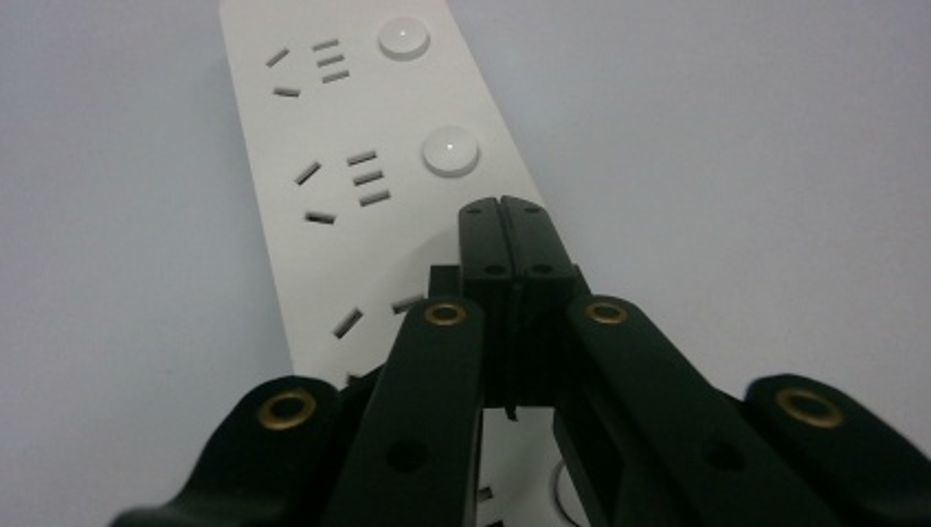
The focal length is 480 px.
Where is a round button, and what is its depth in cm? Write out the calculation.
Position in the image: (453, 152)
Edges: (422, 151), (479, 151)
Span in pixels = 479 - 422 = 57 px
Physical span: about 1.5 cm
Distance from the camera = focal length * physical span / span in pixels = 480 * 1.5 / 57 = 12.6 cm
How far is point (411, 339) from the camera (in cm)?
7.1
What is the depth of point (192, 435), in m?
0.128
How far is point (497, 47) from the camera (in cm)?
17.9
